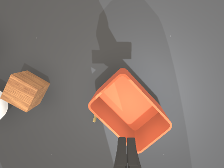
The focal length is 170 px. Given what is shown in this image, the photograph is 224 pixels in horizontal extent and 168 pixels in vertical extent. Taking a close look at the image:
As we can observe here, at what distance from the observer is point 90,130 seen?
11.12 inches

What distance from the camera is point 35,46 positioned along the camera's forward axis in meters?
0.260

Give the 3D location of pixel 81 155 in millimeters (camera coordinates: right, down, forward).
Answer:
(-54, 126, 293)

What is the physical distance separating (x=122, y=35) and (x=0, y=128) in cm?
25.7

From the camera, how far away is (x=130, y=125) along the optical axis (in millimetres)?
272

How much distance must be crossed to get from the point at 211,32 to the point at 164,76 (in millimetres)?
92

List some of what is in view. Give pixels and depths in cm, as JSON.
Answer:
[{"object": "cube", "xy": [24, 90], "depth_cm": 23.3}, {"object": "bin", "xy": [129, 110], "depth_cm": 26.7}]

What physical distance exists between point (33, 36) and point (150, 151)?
0.865ft

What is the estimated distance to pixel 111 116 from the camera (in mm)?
245

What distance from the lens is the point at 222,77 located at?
0.816 feet

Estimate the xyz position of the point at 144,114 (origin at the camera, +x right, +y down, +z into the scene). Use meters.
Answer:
(0.053, 0.051, 0.267)

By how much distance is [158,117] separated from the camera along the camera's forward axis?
24.9 centimetres

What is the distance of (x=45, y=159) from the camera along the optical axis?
30.0cm

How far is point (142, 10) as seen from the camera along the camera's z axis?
0.239 metres
